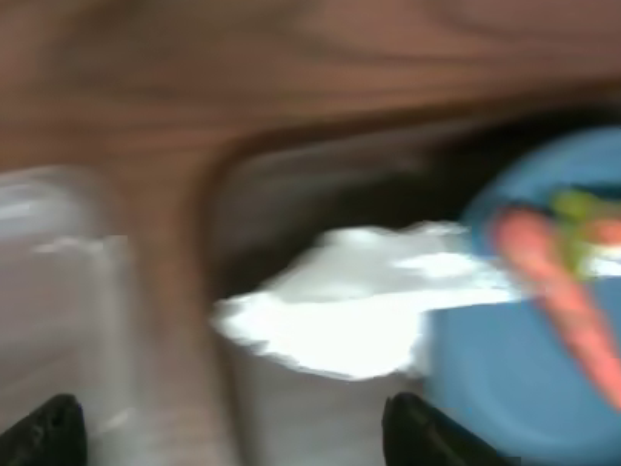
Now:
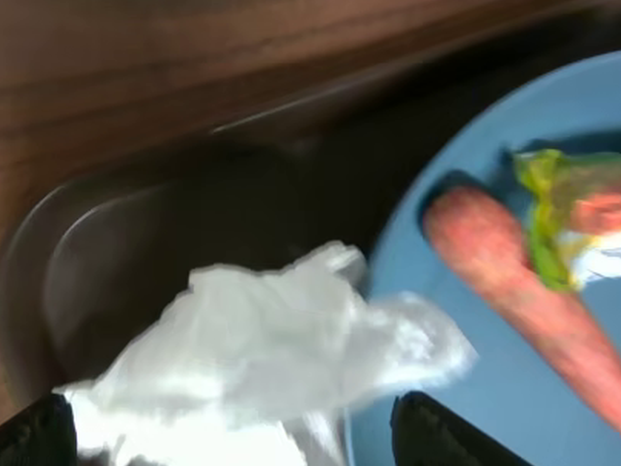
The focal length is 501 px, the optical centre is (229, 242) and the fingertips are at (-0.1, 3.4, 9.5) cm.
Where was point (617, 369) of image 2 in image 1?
[607, 347]
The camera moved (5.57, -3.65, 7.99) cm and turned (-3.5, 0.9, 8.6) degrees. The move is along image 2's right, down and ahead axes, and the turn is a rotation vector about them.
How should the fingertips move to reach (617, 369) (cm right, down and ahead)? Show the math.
Match in image 1: (607, 347)
Lens distortion: small
Without the rotation = (607, 347) rotated by (3.5, -0.9, -8.6) degrees = (601, 259)
Disparity in y = 259 - 369 = -110 px
Pixels from centre = 259 - 242 = 17 px
Depth = (focal length * move down - pixels from centre * move ahead) / disparity = (501 * (-3.65) - 17 * 7.99) / (-110) = (-1828.65 - 135.83) / (-110) = -1964.48 / (-110) = 17.9 cm
Right of the camera ≈ 14.1 cm
Down from the camera ≈ 4.6 cm
From the fingertips = (right, down, depth) - fingertips = (14.1, 4.6, 17.9) - (-0.1, 3.4, 9.5) = (14.2, 1.2, 8.4) cm
Is that point where the fingertips would close? no
